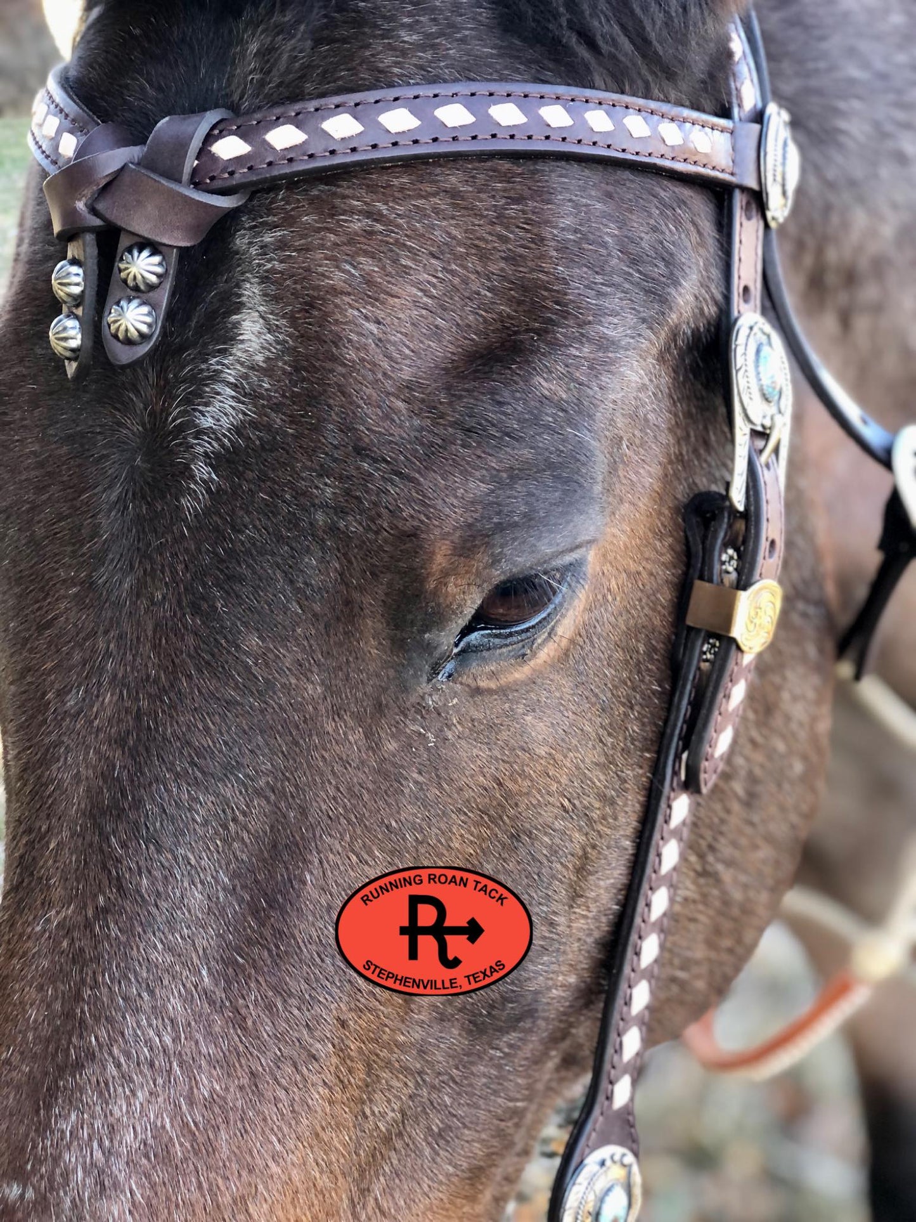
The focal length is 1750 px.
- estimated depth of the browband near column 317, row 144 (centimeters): 52.5
